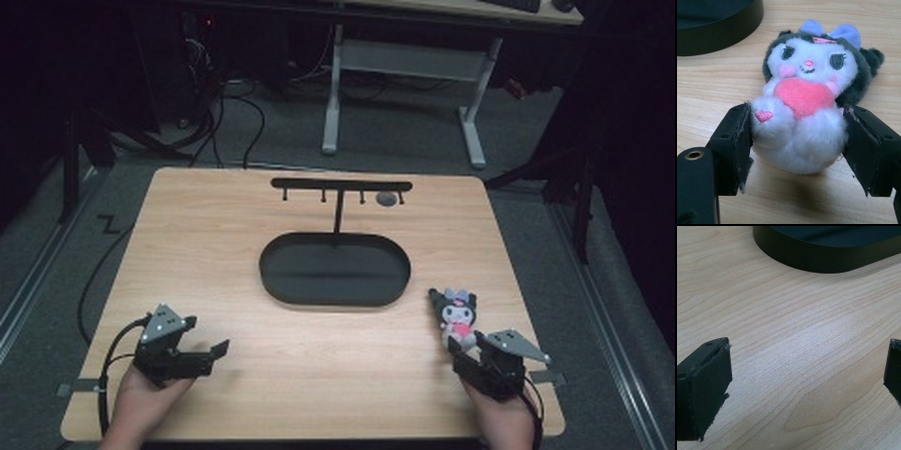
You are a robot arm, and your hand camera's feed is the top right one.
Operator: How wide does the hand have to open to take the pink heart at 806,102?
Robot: I'd say 2.1 cm.
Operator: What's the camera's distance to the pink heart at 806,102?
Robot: About 9.1 cm from the camera.
